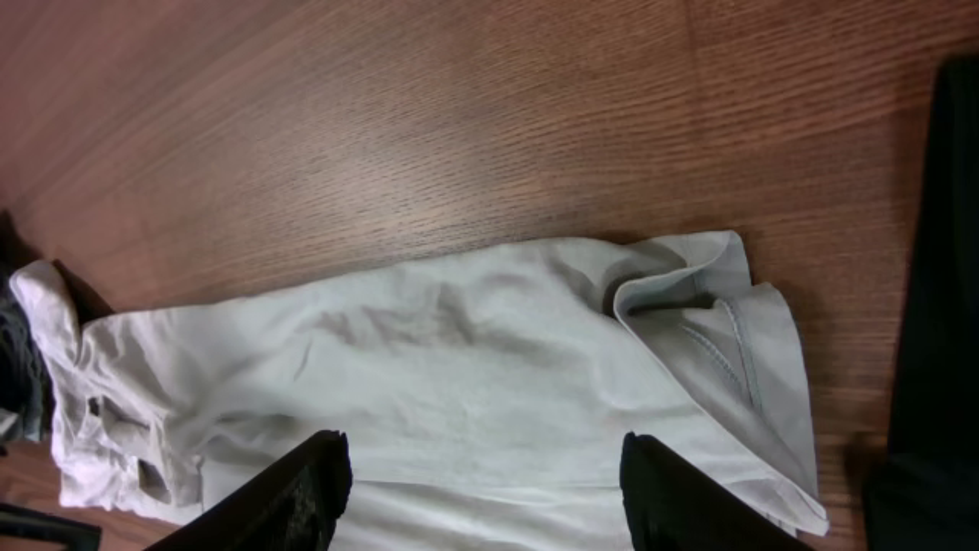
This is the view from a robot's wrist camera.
Q: How far is the black garment @ <923, 489> from the tool's pointing line, up or down, in the wrist camera image? In mm, please.
A: 72 millimeters down.
Q: From this vantage point, how far off is the black garment @ <923, 489>? In mm, please.
A: Around 176 millimeters.
